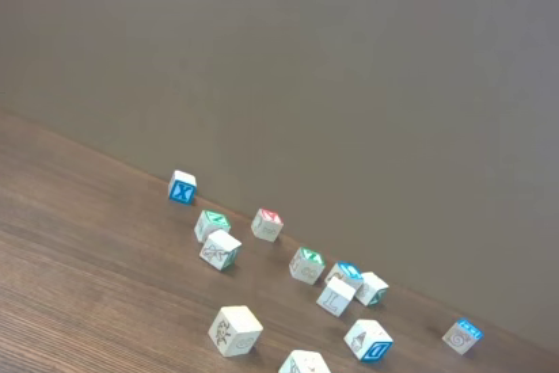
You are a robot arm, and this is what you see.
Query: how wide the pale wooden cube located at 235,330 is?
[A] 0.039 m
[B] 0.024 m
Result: [A]
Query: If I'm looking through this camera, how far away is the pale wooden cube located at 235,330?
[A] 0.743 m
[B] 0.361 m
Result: [B]
